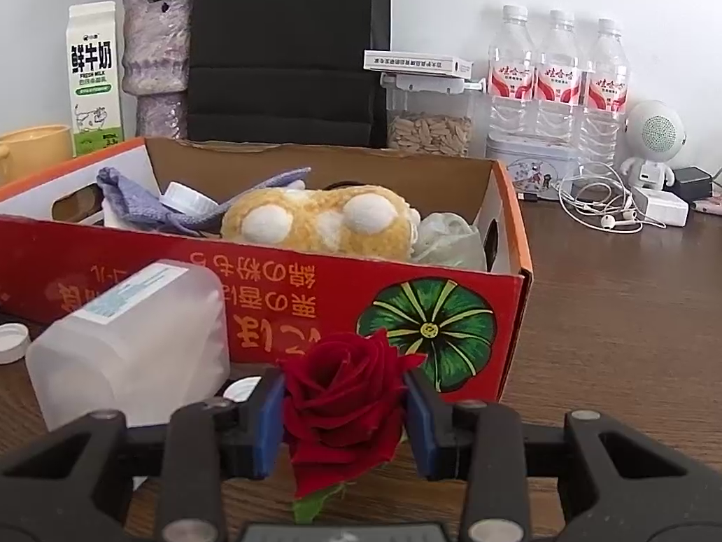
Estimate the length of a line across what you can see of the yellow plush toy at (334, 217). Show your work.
Actual size: about 9.6 cm
Edges: (230, 206), (417, 227)
Size in the image = sqrt((417 - 230)^2 + (227 - 206)^2) = 188 px
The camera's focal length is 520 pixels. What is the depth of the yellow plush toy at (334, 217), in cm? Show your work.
Distance from the camera = focal length * actual size / size in the image = 520 * 9.6 / 188 = 26.6 cm
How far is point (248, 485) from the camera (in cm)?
18.5
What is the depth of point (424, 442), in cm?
9.6
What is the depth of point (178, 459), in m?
0.07
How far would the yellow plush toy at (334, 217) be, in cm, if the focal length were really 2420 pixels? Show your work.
Distance from the camera = focal length * actual size / size in the image = 2420 * 9.6 / 188 = 123.6 cm
